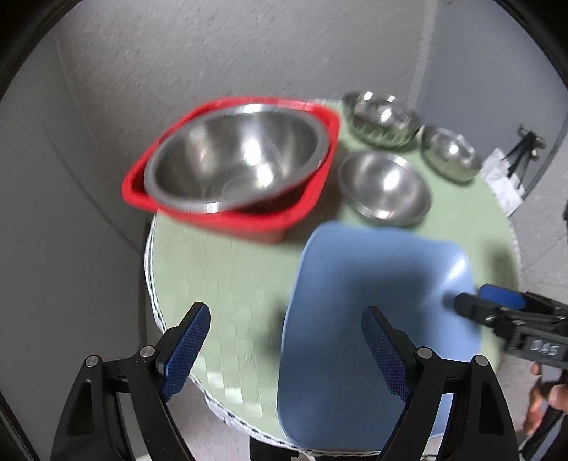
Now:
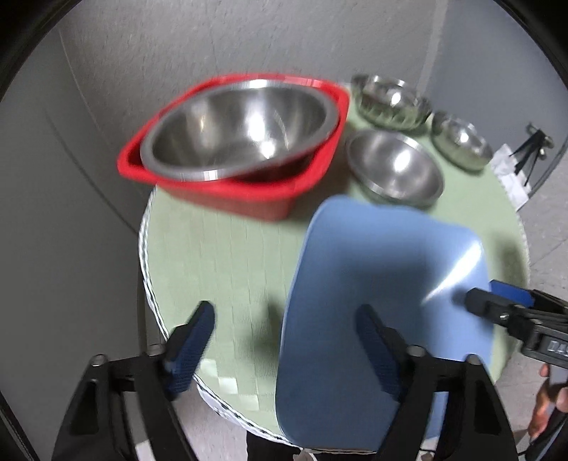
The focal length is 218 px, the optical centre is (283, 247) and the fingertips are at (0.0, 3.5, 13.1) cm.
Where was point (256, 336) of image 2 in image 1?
[258, 349]
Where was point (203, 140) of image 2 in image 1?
[202, 166]
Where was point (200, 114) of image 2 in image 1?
[198, 140]
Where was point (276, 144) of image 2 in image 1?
[272, 168]
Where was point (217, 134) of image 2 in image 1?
[215, 160]
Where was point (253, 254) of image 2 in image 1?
[253, 274]
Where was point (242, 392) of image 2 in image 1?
[247, 401]
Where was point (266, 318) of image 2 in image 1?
[266, 333]
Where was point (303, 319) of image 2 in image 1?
[301, 329]
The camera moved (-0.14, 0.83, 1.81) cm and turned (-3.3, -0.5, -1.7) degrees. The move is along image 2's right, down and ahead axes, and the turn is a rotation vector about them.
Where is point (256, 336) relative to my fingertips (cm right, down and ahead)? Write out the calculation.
Same point in image 1: (258, 349)
Lens distortion: small
Corrected for the turn = (258, 349) rotated by (3.3, 0.5, 1.7) degrees = (258, 333)
Disparity in y = 333 − 336 = -3 px, too small to triangulate
Depth ≈ 17.1 cm
Right of the camera ≈ -2.2 cm
Down from the camera ≈ 7.5 cm
Offset = (right, down, depth) − fingertips = (-2.2, 7.5, 17.1) − (0.0, 3.5, 13.1) = (-2.2, 4.0, 4.0) cm
Would the fingertips close on that exact spot? no
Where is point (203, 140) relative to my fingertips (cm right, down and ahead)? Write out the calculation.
Same point in image 1: (202, 166)
Lens distortion: too large to triangulate
Depth ≈ 24.8 cm
Right of the camera ≈ -10.5 cm
Down from the camera ≈ -14.1 cm
Offset = (right, down, depth) − fingertips = (-10.5, -14.1, 24.8) − (0.0, 3.5, 13.1) = (-10.5, -17.6, 11.7) cm
Would the fingertips close on that exact spot? no
